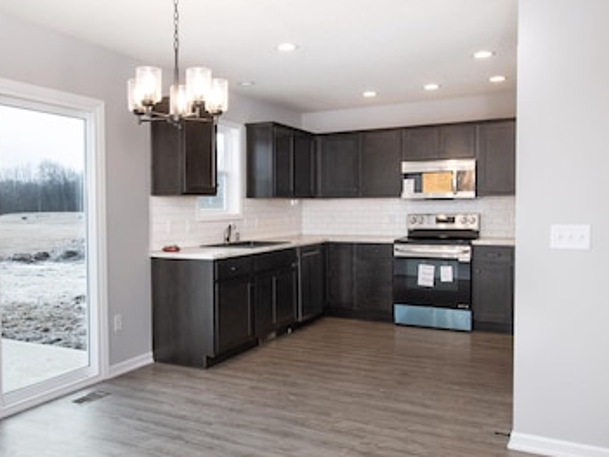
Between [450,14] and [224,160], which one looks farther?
[224,160]

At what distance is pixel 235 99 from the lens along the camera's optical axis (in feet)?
21.4

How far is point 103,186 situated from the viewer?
4.47 meters

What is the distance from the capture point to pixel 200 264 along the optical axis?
4.92 meters

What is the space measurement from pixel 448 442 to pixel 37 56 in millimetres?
3494

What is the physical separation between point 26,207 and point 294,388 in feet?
7.52

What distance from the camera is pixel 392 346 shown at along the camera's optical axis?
19.5 feet

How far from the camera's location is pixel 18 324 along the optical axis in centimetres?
389

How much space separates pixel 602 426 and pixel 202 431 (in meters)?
2.13

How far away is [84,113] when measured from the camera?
438 cm

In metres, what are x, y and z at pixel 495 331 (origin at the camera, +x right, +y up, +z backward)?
(1.95, -1.08, -6.69)

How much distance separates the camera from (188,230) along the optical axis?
571cm

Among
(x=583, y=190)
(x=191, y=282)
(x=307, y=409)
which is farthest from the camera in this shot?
(x=191, y=282)

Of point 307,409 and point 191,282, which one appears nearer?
point 307,409

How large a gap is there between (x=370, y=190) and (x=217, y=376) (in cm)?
364

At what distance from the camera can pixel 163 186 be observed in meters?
5.08

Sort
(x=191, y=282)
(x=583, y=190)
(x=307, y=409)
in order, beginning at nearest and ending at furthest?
(x=583, y=190)
(x=307, y=409)
(x=191, y=282)

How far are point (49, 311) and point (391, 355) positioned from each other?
299cm

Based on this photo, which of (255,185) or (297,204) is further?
(297,204)

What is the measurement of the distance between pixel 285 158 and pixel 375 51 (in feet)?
7.30

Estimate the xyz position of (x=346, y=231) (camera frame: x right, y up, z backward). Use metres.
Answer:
(0.51, -0.05, -8.16)

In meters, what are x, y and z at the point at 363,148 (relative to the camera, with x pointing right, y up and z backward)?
(0.68, 0.96, -7.68)

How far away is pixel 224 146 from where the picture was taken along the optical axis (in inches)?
262
